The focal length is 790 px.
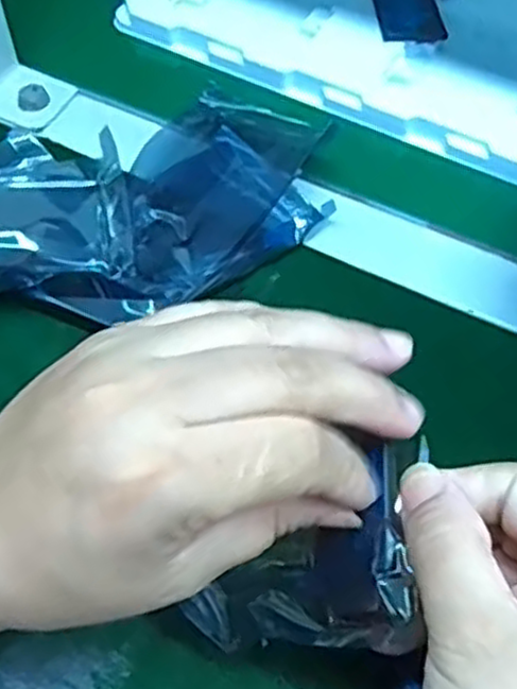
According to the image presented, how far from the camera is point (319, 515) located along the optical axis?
21.2cm

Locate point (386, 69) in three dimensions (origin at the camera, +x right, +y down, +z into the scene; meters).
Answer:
(0.075, -0.155, 0.467)

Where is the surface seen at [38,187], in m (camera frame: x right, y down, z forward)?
(-0.101, -0.070, 0.377)

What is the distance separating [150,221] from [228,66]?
0.430 ft

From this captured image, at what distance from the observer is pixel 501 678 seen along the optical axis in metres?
0.168

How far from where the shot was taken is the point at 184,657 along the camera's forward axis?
10.95 inches

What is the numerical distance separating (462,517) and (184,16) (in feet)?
1.292

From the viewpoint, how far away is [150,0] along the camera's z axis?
0.495m

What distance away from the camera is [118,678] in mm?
273

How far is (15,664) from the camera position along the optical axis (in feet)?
0.908

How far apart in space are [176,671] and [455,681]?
0.436ft

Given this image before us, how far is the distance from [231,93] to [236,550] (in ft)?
1.019

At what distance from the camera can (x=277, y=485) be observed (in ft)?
0.582

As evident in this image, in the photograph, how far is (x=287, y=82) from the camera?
46.1 cm

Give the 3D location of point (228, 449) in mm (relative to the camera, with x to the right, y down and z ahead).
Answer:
(-6, 24, 175)

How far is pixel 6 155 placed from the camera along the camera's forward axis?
39.7 cm

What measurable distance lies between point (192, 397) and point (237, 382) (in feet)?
0.036
